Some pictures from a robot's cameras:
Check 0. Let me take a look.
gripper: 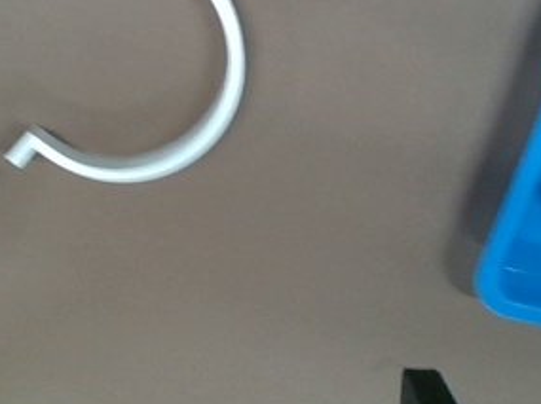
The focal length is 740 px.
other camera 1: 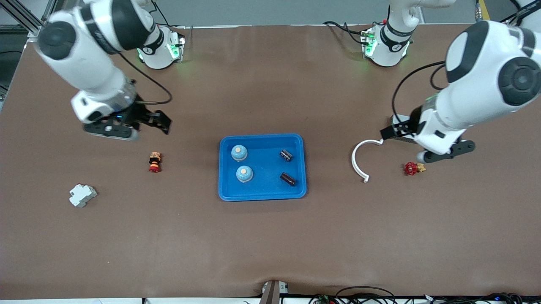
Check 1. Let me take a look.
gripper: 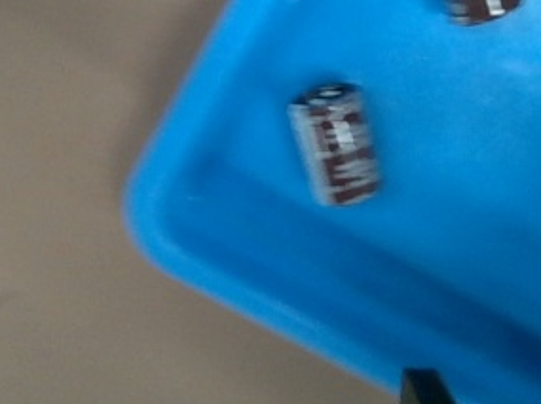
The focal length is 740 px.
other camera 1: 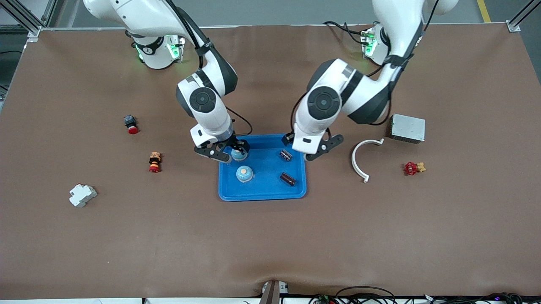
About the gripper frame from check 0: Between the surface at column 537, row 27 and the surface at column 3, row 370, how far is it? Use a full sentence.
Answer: The Euclidean distance from the surface at column 3, row 370 to the surface at column 537, row 27 measures 46.6 centimeters.
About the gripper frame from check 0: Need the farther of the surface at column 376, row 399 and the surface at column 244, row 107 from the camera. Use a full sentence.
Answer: When the surface at column 376, row 399 and the surface at column 244, row 107 are compared by camera distance, the farther is the surface at column 376, row 399.
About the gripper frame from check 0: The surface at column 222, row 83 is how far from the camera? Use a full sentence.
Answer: The range from the camera to the surface at column 222, row 83 is 48.5 centimeters.
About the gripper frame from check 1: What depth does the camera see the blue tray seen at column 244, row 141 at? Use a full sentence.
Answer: The depth of the blue tray seen at column 244, row 141 is 33.5 centimeters.
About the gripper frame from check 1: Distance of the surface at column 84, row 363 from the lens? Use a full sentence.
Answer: The distance from the camera to the surface at column 84, row 363 comes out to 39.6 centimeters.
